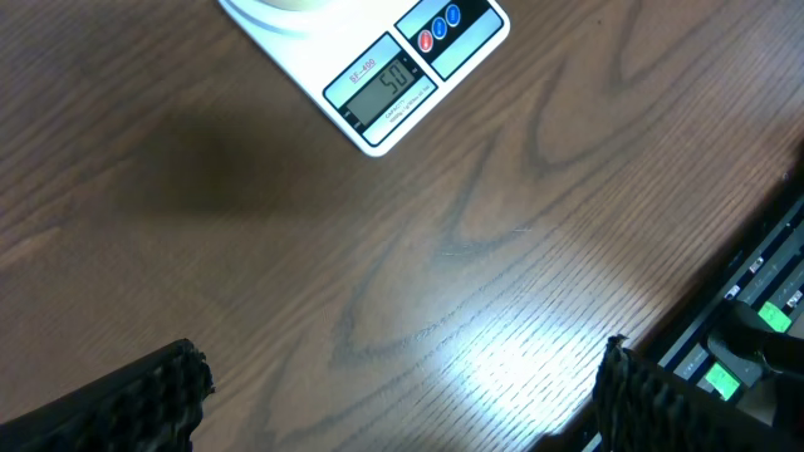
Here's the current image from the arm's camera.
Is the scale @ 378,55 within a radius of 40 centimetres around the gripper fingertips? yes
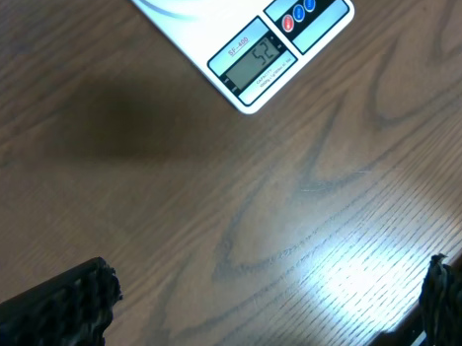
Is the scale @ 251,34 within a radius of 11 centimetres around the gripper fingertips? no
